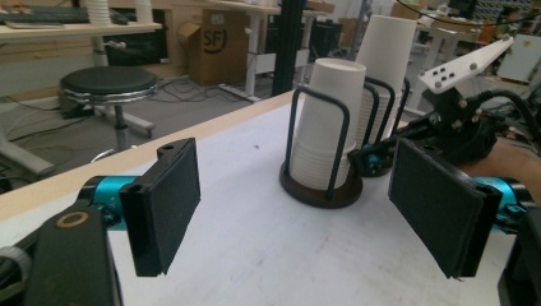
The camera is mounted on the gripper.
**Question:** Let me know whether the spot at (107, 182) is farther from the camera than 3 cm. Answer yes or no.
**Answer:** Yes

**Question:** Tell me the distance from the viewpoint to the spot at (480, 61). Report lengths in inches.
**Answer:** 9.8 in

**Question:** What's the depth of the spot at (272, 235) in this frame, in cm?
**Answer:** 27.9 cm

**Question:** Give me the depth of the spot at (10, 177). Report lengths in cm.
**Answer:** 122.1 cm

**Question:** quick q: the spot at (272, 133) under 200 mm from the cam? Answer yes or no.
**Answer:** No

